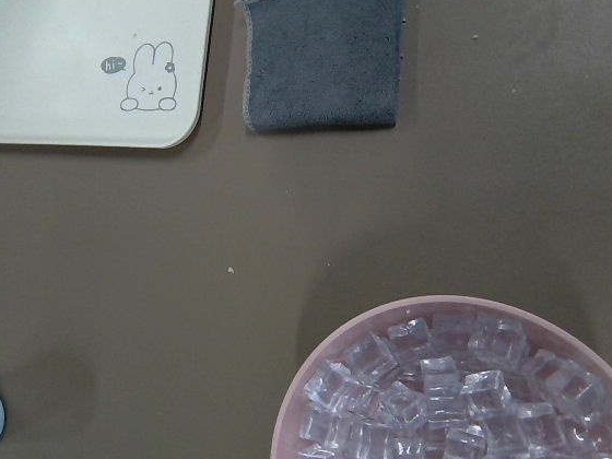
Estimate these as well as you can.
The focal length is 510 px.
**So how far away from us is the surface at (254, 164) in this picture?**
The z-distance from the camera to the surface at (254, 164) is 41.7 cm.

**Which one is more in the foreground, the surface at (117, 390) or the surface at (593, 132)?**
Between the surface at (117, 390) and the surface at (593, 132), the one more in the foreground is the surface at (593, 132).

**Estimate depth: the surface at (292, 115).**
The surface at (292, 115) is at a depth of 39.4 cm.

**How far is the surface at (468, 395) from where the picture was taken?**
Measured from the camera, the surface at (468, 395) is 30.2 cm away.

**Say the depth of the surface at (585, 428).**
The estimated depth of the surface at (585, 428) from the camera is 26.7 cm.

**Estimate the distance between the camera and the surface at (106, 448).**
Along the camera's viewing axis, the surface at (106, 448) is 44.0 cm out.

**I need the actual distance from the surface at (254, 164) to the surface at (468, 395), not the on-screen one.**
From the surface at (254, 164) to the surface at (468, 395) it is 23.7 cm.

